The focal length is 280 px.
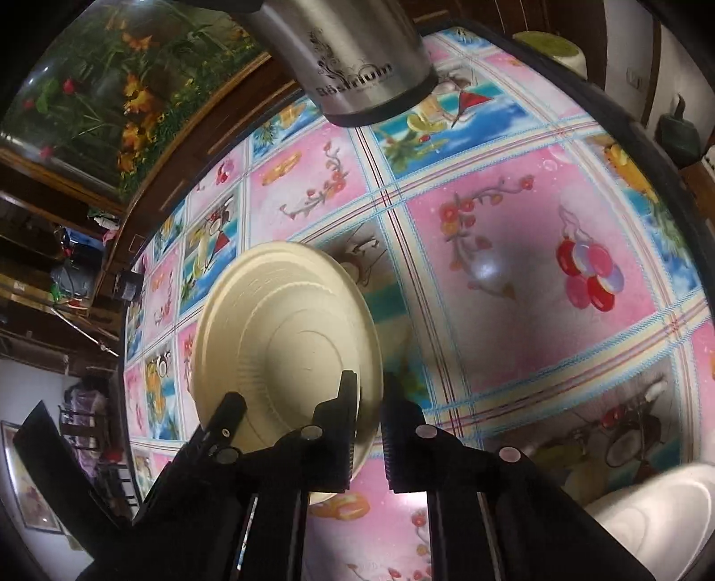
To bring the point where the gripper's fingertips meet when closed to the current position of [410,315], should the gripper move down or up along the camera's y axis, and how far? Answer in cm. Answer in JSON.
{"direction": "up", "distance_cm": 3.2}

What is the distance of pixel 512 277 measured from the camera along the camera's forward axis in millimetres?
134

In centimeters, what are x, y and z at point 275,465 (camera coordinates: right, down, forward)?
(-2.4, 4.2, 6.3)

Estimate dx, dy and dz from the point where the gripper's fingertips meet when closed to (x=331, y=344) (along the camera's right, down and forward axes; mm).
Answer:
(-21, -14, 36)

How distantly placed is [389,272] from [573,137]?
17.2cm

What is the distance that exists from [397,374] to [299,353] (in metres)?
0.066

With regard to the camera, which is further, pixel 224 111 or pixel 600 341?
pixel 224 111

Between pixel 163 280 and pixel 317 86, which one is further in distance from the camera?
pixel 163 280

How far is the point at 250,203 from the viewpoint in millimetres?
262

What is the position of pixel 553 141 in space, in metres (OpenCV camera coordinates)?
(0.132, -0.117, 0.132)

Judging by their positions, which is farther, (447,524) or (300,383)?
(300,383)

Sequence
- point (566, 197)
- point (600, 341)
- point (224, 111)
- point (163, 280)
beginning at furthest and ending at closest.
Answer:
point (224, 111)
point (163, 280)
point (566, 197)
point (600, 341)

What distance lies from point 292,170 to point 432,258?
0.176 meters

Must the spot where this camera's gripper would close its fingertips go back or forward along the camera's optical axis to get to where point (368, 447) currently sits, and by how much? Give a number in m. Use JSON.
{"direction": "back", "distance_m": 0.027}

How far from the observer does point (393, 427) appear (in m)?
0.083

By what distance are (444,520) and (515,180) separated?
17.8cm

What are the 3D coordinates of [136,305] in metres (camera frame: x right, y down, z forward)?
(-0.454, -0.006, 0.406)

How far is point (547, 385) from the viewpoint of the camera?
11.3 centimetres

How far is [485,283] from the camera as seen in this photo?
140 mm

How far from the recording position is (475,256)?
146 mm

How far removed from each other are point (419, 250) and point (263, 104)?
1020 millimetres

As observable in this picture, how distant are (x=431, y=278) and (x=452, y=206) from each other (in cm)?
4.9

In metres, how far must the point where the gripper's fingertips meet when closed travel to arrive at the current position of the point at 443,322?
0.054

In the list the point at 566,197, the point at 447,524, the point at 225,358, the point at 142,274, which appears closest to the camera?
the point at 447,524

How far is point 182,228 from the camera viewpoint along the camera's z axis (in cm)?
35.1

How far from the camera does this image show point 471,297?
14.3 centimetres

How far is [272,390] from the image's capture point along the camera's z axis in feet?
0.591
